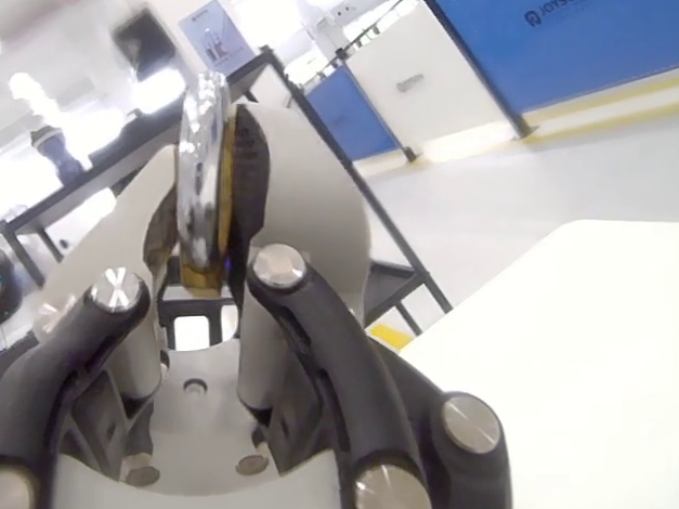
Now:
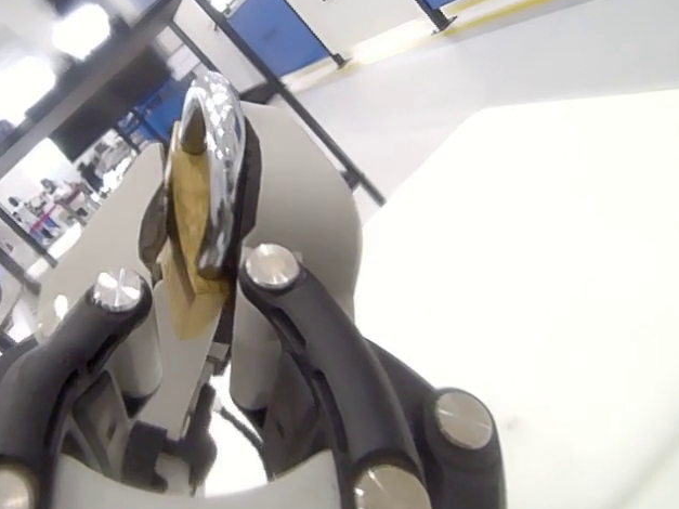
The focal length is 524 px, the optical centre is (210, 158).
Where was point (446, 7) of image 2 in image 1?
[529, 114]
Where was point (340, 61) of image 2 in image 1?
[411, 155]
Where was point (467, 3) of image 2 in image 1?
[552, 113]
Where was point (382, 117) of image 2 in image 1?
[449, 218]
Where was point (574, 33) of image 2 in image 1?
[668, 158]
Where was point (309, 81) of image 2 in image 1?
[378, 170]
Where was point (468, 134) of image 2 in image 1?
[561, 250]
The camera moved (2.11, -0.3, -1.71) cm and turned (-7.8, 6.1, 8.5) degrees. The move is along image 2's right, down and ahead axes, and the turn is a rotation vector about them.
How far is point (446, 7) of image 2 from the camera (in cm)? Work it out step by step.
In image 1: (529, 114)
Lens distortion: too large to triangulate
Estimated depth: about 317.2 cm
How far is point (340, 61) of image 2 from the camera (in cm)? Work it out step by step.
In image 1: (411, 155)
Lens distortion: small
Corrected for the turn = (411, 155) rotated by (7.8, -6.1, -8.5) degrees = (344, 60)
Disparity in x = 344 - 340 = 4 px, too small to triangulate
Estimated depth: about 424.7 cm
